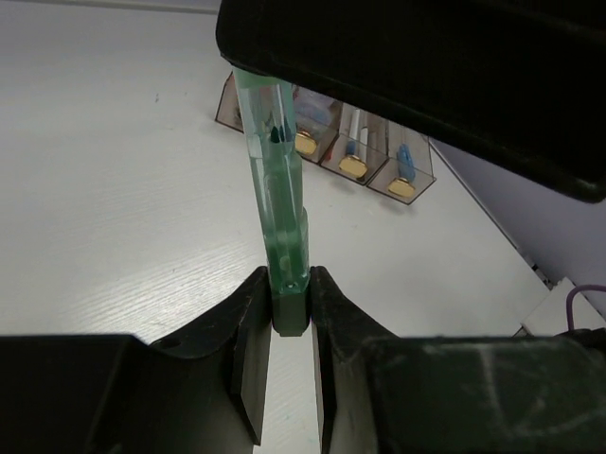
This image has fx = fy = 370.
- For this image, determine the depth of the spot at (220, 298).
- 37.4 centimetres.
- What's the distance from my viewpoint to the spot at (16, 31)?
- 44.4 centimetres.
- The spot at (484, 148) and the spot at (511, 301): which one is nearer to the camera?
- The spot at (484, 148).
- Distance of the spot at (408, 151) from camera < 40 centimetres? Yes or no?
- No.
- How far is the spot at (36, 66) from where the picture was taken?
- 42.9 centimetres.
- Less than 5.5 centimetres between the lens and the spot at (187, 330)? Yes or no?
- No.
